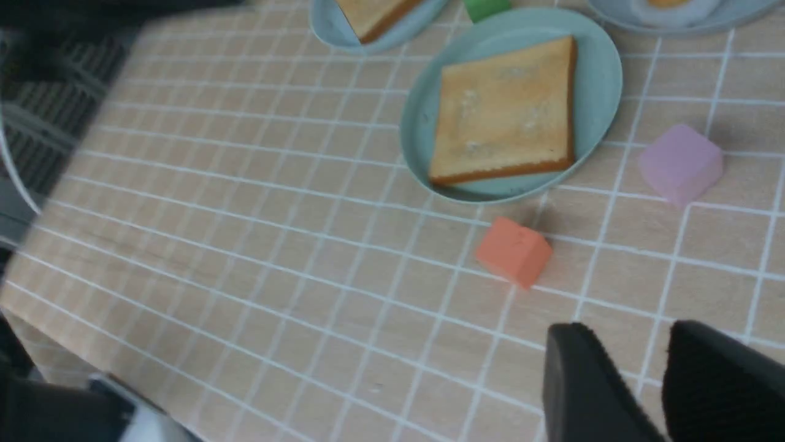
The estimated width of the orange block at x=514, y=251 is 4.7 cm.
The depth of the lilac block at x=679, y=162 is 35.2 cm.
